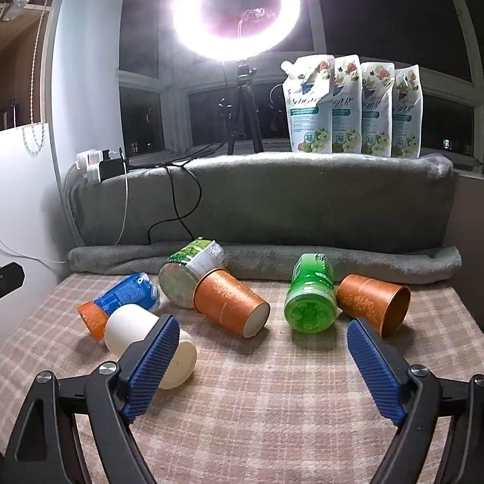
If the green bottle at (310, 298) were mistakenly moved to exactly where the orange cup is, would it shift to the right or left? Left.
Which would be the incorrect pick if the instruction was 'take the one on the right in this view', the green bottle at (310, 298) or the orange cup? The orange cup.
